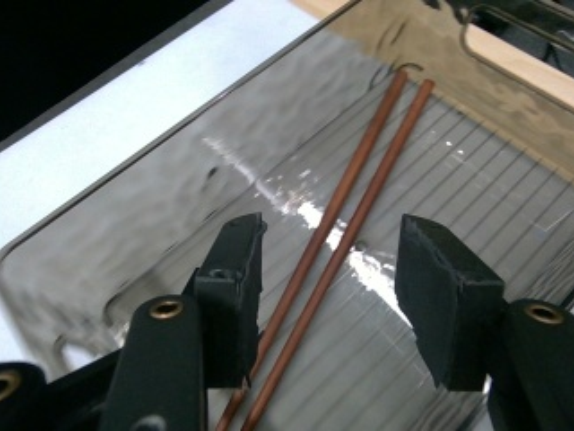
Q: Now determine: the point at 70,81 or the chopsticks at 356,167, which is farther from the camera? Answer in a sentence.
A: Of the point at 70,81 and the chopsticks at 356,167, the more distant from the viewpoint is the point at 70,81.
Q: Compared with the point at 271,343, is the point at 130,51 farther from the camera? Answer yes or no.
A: yes
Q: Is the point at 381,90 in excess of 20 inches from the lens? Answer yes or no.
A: no
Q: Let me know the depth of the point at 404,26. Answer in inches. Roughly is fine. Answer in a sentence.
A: Looking through the camera, the point at 404,26 is about 9 inches away.
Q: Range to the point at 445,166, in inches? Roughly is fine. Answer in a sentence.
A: Seen from the camera, the point at 445,166 lies at a depth of 9 inches.
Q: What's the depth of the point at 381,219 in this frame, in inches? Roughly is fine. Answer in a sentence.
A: In this image, the depth of the point at 381,219 is roughly 9 inches.
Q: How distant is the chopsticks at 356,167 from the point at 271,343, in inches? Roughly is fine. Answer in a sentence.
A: The 3D distance between the point at 271,343 and the chopsticks at 356,167 comes to 4 inches.
